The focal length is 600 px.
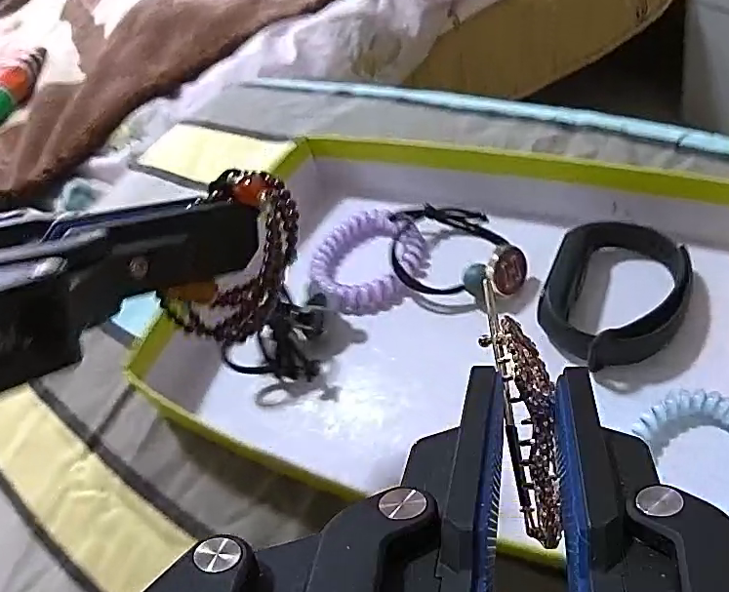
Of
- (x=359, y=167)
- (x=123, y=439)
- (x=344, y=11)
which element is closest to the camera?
(x=123, y=439)

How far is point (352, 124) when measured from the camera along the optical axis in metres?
0.354

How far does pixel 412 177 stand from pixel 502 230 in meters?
0.051

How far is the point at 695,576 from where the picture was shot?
59 mm

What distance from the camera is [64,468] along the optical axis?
0.251 m

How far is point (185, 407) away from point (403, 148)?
0.152 meters

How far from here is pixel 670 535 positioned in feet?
0.221

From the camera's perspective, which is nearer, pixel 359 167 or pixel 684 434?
pixel 684 434

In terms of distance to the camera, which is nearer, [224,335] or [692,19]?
[224,335]

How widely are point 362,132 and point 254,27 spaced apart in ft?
1.265

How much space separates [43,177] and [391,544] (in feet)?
1.991

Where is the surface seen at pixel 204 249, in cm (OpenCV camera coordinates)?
(-4.2, -1.1, 15.1)

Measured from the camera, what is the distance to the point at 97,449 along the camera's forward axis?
252 mm

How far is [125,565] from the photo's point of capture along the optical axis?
212mm

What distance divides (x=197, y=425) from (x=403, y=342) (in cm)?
8.7

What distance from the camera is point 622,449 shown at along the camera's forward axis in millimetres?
89

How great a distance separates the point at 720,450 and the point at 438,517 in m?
0.138

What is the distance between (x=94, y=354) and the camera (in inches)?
11.51

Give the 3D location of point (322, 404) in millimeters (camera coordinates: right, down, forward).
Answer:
(-17, 41, 230)

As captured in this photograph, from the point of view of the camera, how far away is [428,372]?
0.225 m

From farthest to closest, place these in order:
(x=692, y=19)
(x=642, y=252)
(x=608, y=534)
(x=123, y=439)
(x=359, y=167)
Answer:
(x=692, y=19)
(x=359, y=167)
(x=123, y=439)
(x=642, y=252)
(x=608, y=534)

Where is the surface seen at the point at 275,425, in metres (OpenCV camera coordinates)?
(-0.036, 0.050, 0.231)

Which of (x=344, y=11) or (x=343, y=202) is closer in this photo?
(x=343, y=202)
